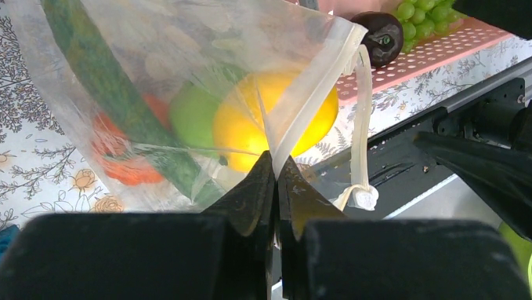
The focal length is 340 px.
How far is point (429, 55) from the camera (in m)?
0.390
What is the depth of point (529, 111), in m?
0.443
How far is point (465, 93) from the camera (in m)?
0.520
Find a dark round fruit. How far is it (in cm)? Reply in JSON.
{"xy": [384, 36], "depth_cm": 36.2}
